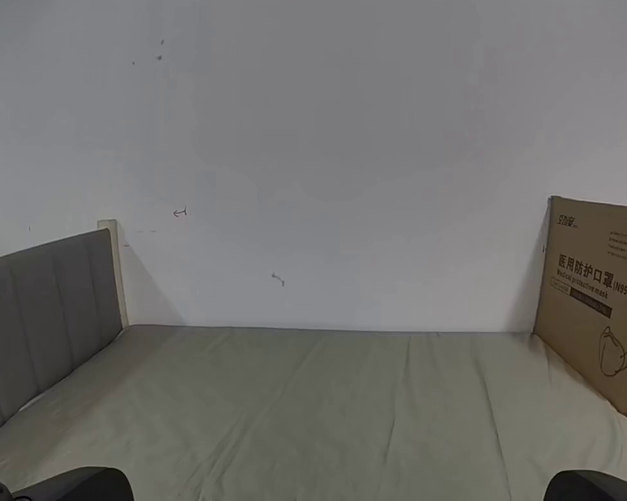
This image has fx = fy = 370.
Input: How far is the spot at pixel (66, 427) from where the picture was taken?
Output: In this image, the depth of the spot at pixel (66, 427) is roughly 23.9 inches.
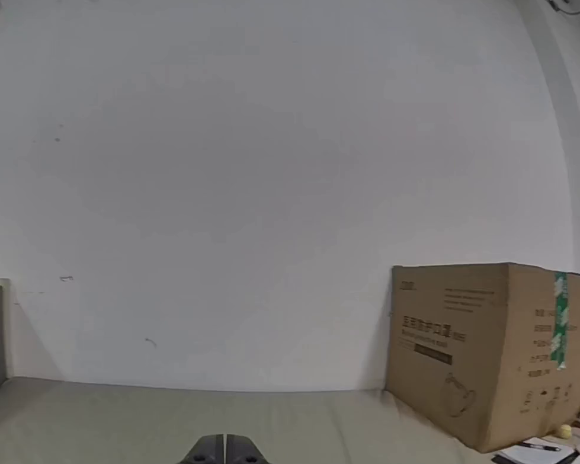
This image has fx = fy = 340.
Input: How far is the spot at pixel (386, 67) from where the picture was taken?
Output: In this image, the depth of the spot at pixel (386, 67) is roughly 57.3 inches.
